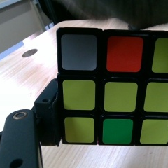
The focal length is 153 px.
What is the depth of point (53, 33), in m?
0.539
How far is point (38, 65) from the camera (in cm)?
37.9
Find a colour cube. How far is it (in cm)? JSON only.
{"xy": [124, 91], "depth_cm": 7.6}
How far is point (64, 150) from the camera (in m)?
0.187
